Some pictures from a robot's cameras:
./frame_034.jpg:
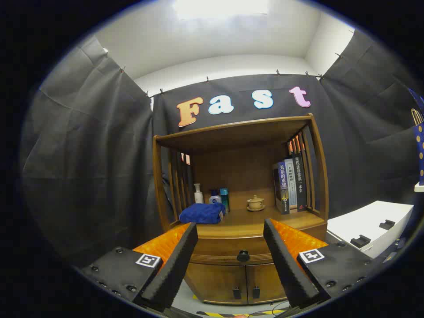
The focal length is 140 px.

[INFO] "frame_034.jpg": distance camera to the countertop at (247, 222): 0.5 m
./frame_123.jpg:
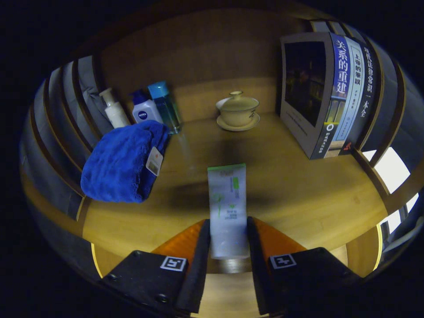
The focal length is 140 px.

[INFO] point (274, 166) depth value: 0.2 m
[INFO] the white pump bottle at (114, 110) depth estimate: 0.3 m
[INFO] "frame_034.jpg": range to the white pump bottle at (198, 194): 0.8 m
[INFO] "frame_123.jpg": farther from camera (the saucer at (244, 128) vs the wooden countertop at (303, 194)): The saucer
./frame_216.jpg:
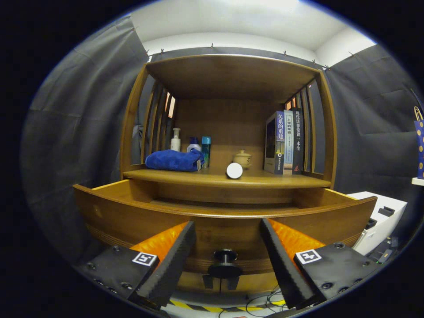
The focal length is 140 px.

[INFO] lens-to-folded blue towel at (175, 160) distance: 0.5 m
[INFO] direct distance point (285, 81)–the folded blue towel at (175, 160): 0.5 m
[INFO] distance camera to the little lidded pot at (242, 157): 0.6 m
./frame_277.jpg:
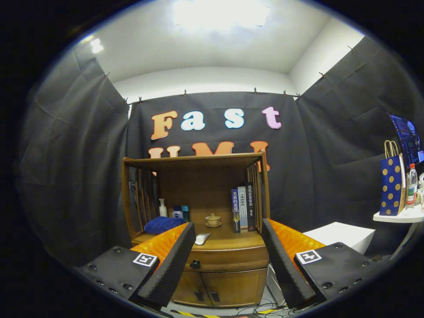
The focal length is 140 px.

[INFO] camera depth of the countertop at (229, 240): 0.5 m
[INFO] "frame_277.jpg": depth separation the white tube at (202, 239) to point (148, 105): 1.2 m
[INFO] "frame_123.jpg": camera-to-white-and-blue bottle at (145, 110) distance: 0.3 m
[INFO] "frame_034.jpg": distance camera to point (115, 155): 0.9 m
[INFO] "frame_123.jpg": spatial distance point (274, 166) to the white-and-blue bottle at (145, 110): 0.3 m
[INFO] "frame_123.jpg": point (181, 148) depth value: 0.3 m
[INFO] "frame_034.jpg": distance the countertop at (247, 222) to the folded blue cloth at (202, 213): 0.2 m
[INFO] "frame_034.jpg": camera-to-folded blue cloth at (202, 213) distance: 0.6 m
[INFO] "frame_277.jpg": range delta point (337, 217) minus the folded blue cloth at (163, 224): 0.2 m
